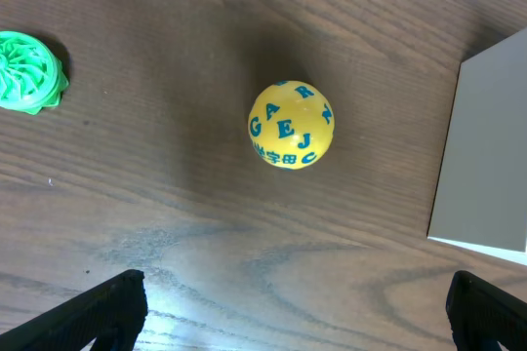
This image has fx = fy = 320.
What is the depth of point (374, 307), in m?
0.287
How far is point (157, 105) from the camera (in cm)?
25.3
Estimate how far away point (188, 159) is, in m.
0.256
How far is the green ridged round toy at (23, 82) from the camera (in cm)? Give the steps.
Physical span ≈ 5.3 cm
Edges: (23, 33), (23, 112)
Span in the image = 112 − 33 = 79 px
Depth = focal length × physical span ÷ span in the image = 320 × 5.3 ÷ 79 = 21.5 cm
